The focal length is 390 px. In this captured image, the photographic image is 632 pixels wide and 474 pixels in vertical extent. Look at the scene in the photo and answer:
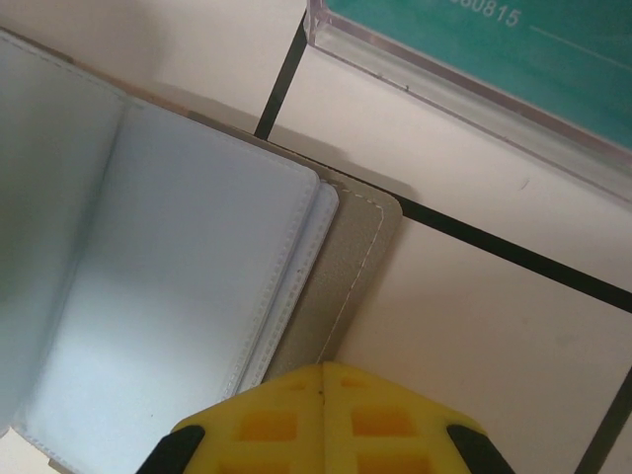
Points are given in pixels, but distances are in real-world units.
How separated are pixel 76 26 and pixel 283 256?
9.3cm

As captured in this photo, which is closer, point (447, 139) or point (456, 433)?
point (456, 433)

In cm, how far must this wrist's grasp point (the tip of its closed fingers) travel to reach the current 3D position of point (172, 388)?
3.9

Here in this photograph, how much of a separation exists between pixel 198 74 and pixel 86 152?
3.6 cm

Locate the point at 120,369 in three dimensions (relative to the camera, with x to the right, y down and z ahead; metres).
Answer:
(-0.051, 0.034, 0.101)

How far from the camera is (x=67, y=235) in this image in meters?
0.103

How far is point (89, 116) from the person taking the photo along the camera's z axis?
10.2 cm

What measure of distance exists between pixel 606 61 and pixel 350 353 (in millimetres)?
76

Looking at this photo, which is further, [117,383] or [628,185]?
[117,383]

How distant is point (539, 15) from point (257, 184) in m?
0.062

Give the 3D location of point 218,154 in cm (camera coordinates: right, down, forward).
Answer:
(-2.3, -2.1, 9.4)

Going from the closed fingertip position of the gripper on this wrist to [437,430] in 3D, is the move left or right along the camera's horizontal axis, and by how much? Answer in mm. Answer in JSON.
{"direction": "right", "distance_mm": 17}

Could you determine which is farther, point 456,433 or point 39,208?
point 39,208

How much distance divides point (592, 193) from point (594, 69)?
0.092ft

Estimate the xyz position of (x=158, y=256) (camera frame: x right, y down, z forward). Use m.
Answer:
(-0.040, 0.004, 0.098)

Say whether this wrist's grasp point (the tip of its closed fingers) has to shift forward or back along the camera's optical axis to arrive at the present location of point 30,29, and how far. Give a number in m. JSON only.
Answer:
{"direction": "forward", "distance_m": 0.023}

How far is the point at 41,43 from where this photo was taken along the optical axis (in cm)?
11.5

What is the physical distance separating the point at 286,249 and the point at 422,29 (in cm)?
5.4

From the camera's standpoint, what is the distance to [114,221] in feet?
0.332

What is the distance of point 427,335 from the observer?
91 millimetres

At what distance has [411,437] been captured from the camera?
6.0 centimetres

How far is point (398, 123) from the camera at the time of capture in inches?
3.63

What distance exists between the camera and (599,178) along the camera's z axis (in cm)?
8.2

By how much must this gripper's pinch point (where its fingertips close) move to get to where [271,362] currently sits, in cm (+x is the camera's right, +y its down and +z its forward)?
(-1.3, -0.5, 0.1)

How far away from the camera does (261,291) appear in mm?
90
